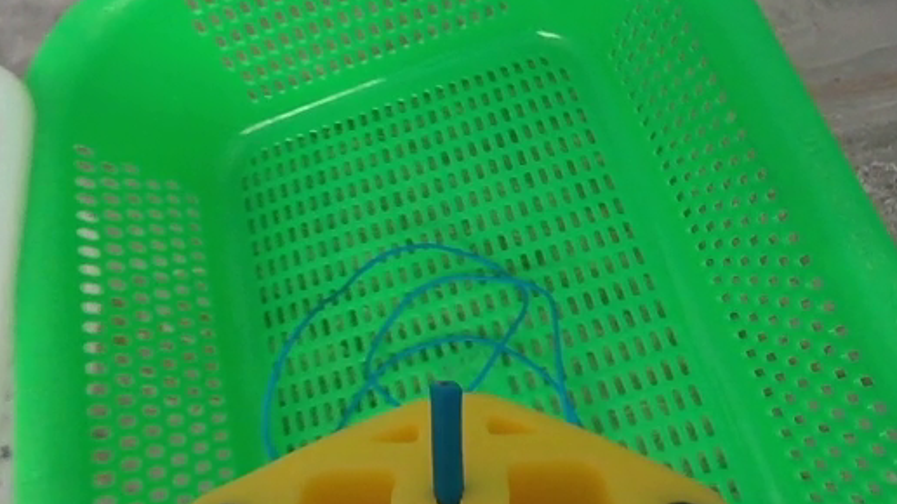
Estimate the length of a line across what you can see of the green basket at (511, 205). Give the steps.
True span ≈ 27.0 cm
Opposite edges: (28, 205), (871, 205)
Span in the image = 871 − 28 = 843 px
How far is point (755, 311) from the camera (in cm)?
23.9
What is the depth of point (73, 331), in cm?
22.9
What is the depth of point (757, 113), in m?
0.208
